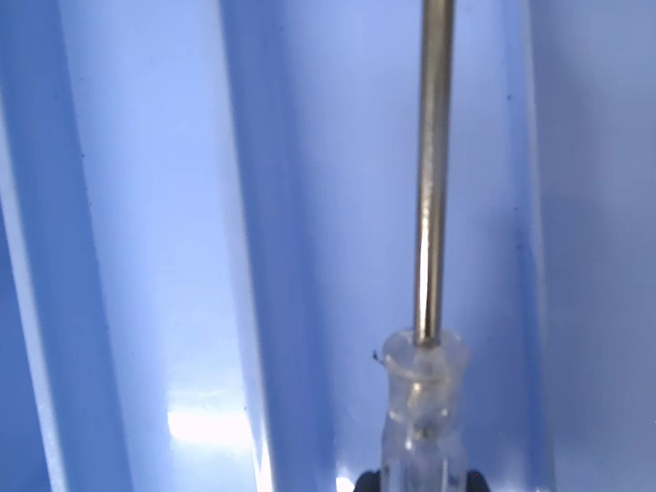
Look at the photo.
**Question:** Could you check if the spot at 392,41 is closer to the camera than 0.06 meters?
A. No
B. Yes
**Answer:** A

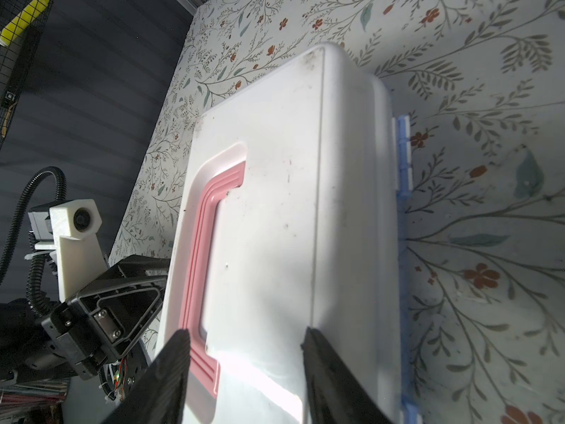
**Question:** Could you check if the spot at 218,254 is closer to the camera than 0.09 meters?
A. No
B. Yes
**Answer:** A

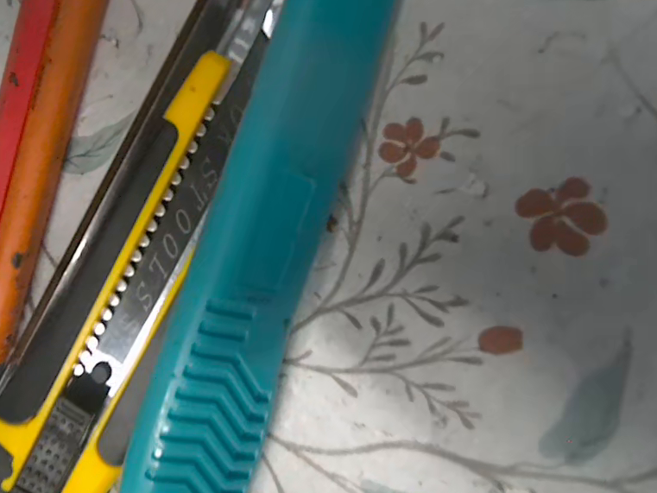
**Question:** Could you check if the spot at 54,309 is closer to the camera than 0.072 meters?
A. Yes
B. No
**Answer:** B

